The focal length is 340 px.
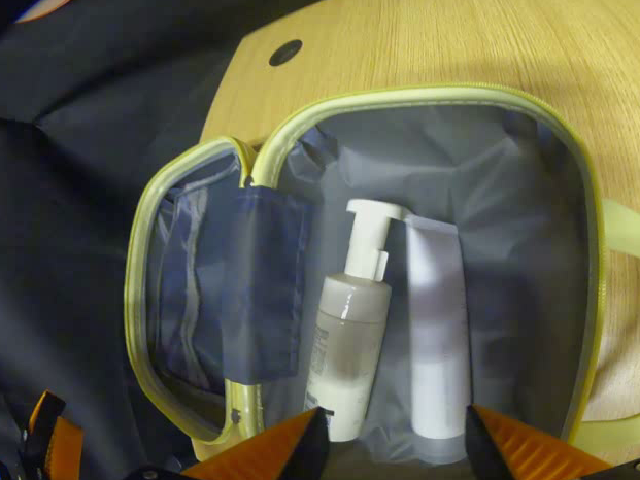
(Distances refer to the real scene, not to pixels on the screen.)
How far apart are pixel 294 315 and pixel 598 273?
201mm

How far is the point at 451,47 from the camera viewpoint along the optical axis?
0.804 ft

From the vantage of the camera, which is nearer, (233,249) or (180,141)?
(233,249)

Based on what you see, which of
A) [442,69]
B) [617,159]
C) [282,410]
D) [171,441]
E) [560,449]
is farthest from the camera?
[171,441]

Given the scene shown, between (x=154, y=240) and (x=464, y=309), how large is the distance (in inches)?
12.55

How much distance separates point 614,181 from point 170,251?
407 mm

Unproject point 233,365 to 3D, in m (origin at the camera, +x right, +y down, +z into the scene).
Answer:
(-0.063, 0.095, 0.208)

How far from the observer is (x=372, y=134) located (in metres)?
0.232

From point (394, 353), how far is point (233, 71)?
0.504 meters

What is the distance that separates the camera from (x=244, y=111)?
40.1 centimetres

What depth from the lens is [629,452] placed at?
101 millimetres

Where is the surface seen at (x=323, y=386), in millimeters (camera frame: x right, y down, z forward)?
(-2, 111, 202)

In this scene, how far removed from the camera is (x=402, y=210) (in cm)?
21.4

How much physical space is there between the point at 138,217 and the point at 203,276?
11.6 centimetres

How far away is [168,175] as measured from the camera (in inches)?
12.78

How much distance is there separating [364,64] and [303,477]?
375 millimetres

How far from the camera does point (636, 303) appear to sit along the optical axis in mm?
132

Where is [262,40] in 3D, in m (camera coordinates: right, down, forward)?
(-0.110, -0.357, 0.428)

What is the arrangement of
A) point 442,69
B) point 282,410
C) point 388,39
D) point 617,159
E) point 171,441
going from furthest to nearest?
1. point 171,441
2. point 388,39
3. point 442,69
4. point 282,410
5. point 617,159

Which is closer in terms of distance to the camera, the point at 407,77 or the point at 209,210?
the point at 407,77

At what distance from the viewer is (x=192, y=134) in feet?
1.953

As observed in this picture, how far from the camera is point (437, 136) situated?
0.662 ft

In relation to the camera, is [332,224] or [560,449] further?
[332,224]
